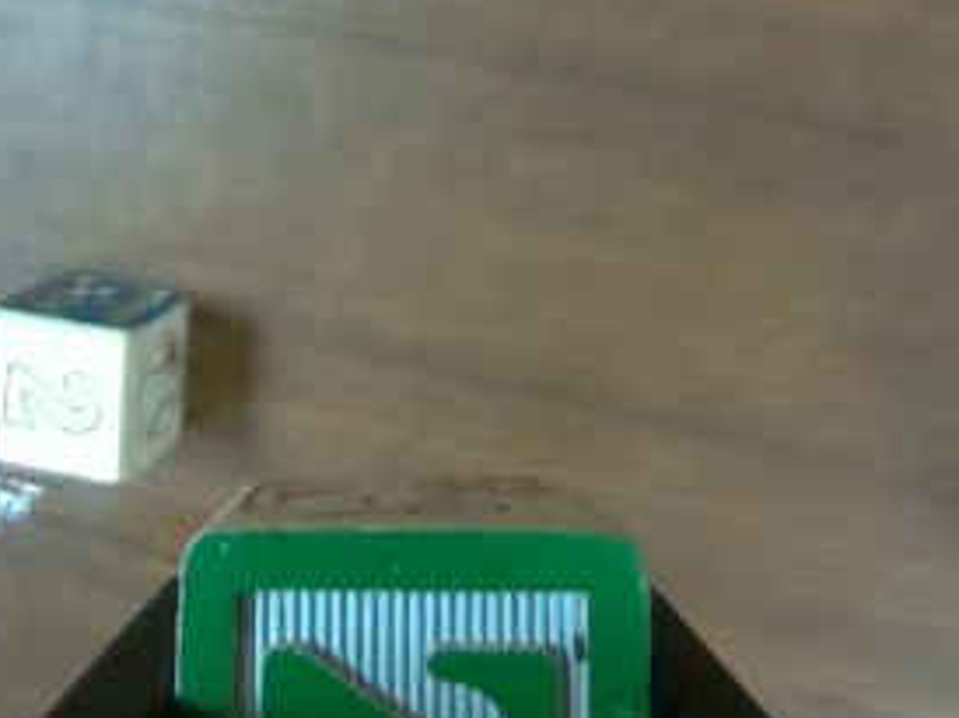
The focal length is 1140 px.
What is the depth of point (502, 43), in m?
0.21
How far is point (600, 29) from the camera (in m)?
0.21
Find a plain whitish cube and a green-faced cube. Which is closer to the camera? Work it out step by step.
Plain whitish cube: pixel (89, 330), depth ≈ 20.6 cm
Green-faced cube: pixel (414, 618), depth ≈ 7.6 cm
Compare the depths: 7.6 < 20.6
Closer to the camera: green-faced cube
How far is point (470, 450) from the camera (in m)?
0.23
